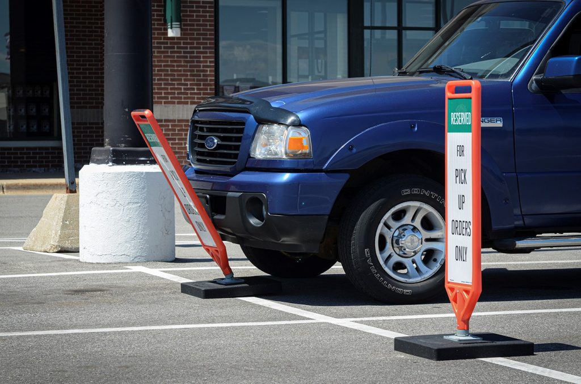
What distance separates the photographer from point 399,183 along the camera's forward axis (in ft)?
30.7

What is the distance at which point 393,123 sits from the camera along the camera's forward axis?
9.24 m

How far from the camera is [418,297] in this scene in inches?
375

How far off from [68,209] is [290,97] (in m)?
4.62

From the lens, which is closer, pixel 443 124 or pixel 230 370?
pixel 230 370

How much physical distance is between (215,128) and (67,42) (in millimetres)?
19447

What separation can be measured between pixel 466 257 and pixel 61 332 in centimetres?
253

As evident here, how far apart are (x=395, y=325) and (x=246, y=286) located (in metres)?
1.77

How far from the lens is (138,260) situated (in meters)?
12.5

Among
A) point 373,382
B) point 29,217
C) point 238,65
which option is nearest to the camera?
point 373,382

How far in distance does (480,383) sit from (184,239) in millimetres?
9485

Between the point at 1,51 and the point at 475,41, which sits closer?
the point at 475,41

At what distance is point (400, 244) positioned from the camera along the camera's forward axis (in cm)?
940

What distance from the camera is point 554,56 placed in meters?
10.1

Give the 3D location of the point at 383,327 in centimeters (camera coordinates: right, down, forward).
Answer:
(56, 81, 848)

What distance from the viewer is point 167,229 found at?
41.4 feet

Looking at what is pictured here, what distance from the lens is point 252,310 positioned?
9260 millimetres

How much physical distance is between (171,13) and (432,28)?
6097 mm

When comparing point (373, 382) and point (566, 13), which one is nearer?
point (373, 382)

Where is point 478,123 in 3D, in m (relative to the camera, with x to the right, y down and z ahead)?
(0.95, -0.35, 7.11)

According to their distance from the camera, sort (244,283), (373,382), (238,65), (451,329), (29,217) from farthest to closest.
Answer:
(238,65), (29,217), (244,283), (451,329), (373,382)

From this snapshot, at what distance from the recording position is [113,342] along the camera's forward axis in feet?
25.8

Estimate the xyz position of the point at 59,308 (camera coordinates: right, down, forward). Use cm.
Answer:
(-155, 78, 945)
